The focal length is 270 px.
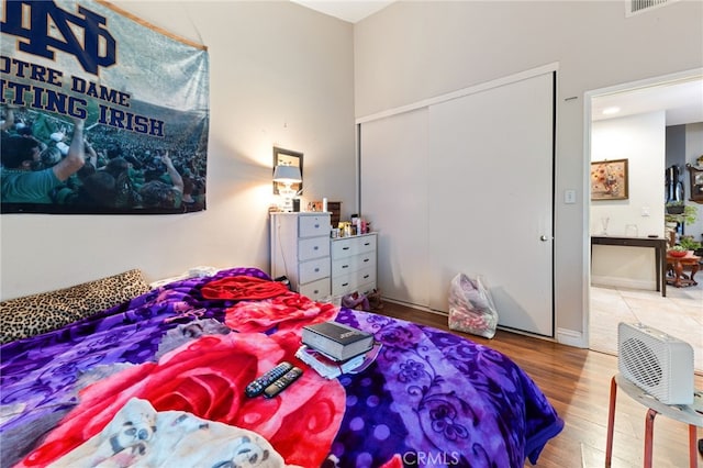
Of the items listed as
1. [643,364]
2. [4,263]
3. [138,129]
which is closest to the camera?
[643,364]

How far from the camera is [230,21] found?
8.06ft

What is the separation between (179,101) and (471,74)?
107 inches

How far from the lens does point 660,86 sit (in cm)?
204

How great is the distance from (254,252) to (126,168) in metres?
1.17

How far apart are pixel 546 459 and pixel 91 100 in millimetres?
3221

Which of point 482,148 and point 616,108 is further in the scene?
point 616,108

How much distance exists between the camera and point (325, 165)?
3406 millimetres

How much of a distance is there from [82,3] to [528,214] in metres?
3.62

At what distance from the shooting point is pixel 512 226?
2611 mm

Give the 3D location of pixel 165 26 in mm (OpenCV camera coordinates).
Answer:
(-1416, -1575, 2090)

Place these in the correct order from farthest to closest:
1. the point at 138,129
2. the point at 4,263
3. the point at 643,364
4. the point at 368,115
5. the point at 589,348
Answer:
the point at 368,115
the point at 589,348
the point at 138,129
the point at 4,263
the point at 643,364

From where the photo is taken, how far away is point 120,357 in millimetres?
1083

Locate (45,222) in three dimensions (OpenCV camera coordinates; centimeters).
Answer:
(-179, -7, 160)

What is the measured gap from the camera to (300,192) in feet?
10.2

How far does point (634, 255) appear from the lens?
397cm

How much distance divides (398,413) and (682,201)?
712 centimetres

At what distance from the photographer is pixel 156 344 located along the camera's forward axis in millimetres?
1177

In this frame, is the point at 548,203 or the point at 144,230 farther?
the point at 548,203

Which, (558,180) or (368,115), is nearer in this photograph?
(558,180)

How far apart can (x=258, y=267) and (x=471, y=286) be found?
2.12m

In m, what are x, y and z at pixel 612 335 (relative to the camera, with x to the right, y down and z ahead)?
(2.38, 0.93, 2.50)

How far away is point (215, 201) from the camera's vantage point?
7.88 ft
